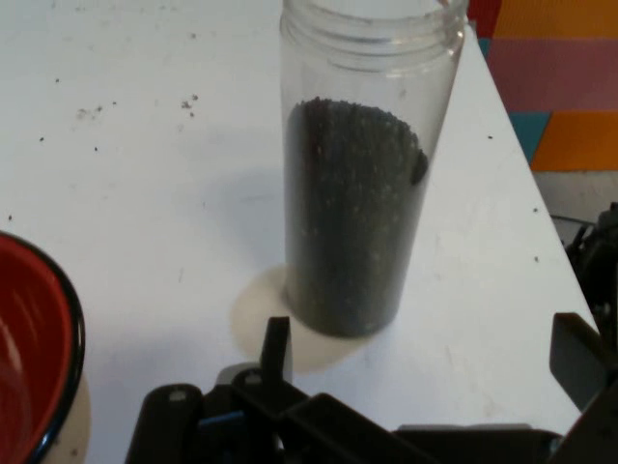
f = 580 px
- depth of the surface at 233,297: 0.329 meters
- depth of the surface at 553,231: 0.361 meters
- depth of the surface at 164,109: 0.436 meters
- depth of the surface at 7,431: 0.277 meters
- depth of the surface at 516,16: 0.958 meters
